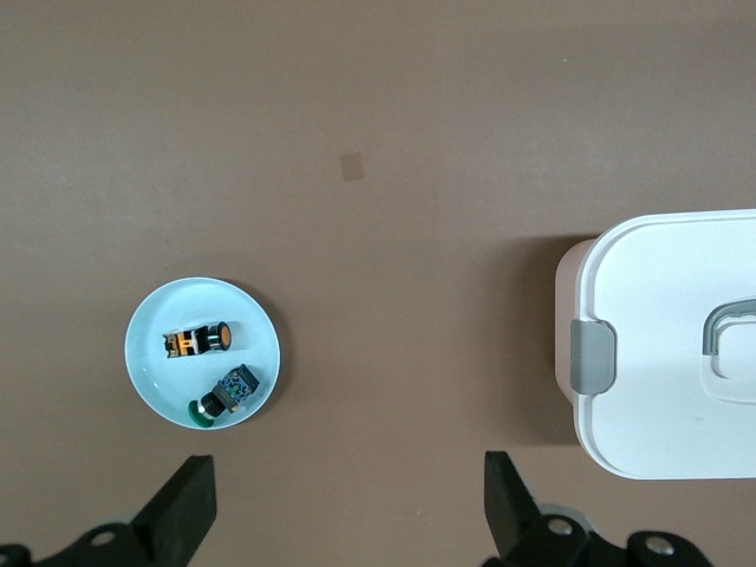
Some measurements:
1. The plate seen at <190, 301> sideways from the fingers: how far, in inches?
left by 8.6 inches
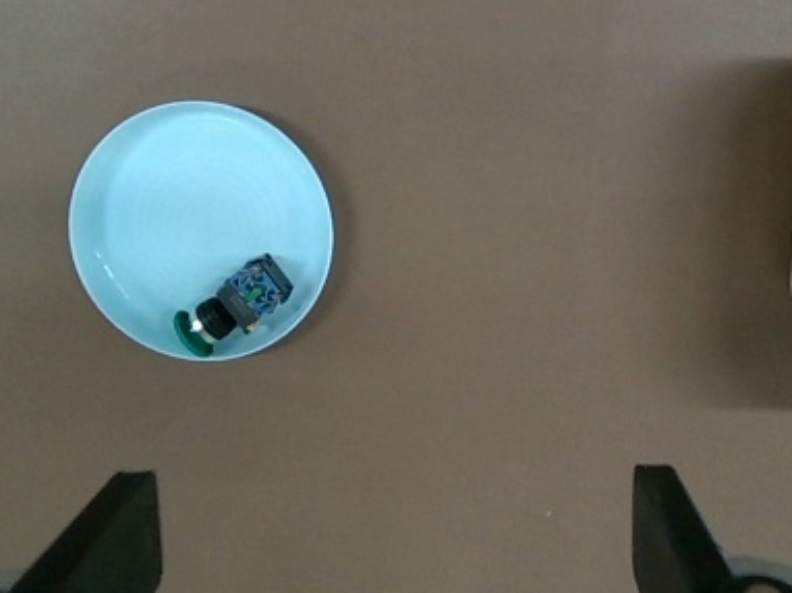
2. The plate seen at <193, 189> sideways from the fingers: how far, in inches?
left by 6.9 inches
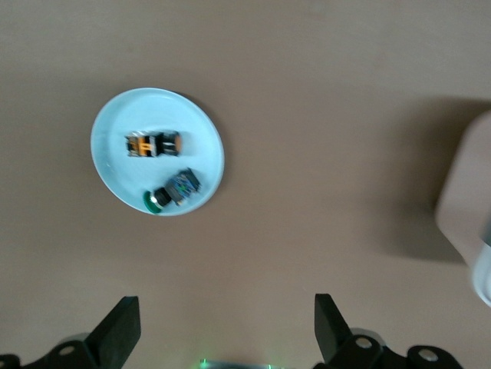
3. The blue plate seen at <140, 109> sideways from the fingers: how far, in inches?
left by 5.4 inches
